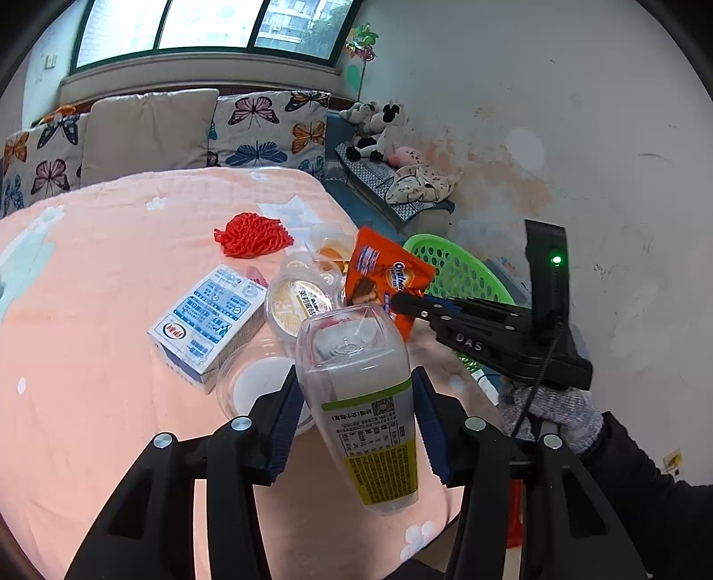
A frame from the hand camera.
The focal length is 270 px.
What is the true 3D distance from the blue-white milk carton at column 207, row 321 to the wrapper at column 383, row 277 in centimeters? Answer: The vector from the blue-white milk carton at column 207, row 321 to the wrapper at column 383, row 277 has a length of 16cm.
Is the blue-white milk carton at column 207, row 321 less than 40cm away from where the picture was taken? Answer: yes
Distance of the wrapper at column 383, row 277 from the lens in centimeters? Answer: The wrapper at column 383, row 277 sits 25cm from the camera.
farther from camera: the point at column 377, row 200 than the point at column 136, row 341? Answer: yes
